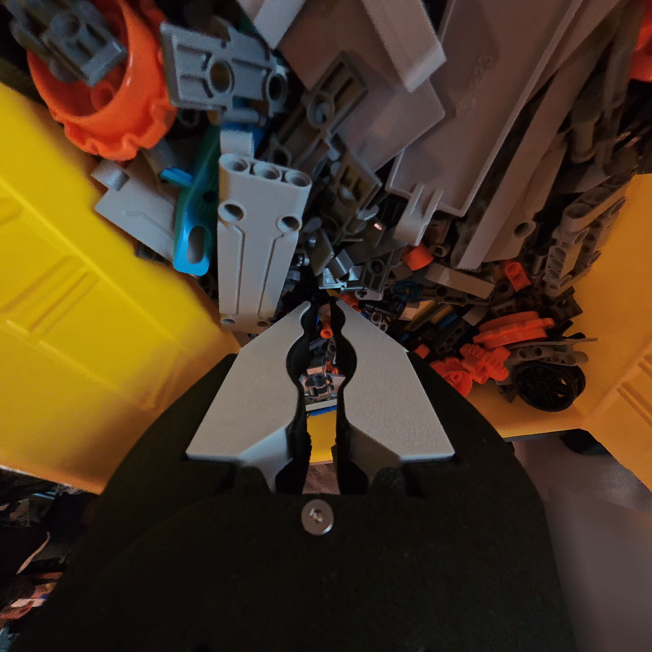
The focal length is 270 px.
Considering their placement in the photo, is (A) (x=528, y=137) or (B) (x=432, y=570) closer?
(B) (x=432, y=570)

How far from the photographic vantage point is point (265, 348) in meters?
0.10

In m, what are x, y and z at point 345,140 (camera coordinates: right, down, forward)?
(0.005, -0.052, 0.076)

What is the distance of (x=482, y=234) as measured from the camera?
9.0cm

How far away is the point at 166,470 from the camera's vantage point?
0.06 m

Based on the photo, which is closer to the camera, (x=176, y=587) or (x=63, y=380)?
(x=176, y=587)

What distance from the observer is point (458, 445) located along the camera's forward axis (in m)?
0.07

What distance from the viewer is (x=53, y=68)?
0.06 m

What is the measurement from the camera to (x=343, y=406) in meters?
0.08

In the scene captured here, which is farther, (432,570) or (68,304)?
(68,304)

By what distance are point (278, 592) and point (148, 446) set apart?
1.77 inches

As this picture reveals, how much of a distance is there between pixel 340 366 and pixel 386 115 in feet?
0.27

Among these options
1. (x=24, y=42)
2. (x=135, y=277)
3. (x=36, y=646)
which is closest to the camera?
(x=36, y=646)

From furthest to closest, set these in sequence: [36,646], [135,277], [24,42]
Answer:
[135,277], [24,42], [36,646]

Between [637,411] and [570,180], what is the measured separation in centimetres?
12.0

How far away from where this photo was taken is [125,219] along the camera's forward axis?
0.288 feet

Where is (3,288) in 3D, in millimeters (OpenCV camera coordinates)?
(-78, -9, 66)

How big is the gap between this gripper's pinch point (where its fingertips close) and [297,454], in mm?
91

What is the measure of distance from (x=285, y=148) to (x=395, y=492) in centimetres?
8.8

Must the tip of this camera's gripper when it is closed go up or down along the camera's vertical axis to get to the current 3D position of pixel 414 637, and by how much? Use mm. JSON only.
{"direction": "down", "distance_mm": 57}

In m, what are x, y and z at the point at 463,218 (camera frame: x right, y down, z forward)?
(0.048, -0.037, 0.095)

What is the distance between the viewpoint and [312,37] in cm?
6.2

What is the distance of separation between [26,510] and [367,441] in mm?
4136

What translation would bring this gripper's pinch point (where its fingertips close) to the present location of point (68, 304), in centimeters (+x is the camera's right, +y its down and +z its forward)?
(-7.3, 0.8, -7.4)

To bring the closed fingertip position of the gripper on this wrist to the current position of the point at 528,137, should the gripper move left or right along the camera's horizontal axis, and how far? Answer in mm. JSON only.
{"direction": "right", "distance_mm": 53}

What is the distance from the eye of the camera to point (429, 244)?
0.375 feet

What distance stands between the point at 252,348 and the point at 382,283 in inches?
2.28
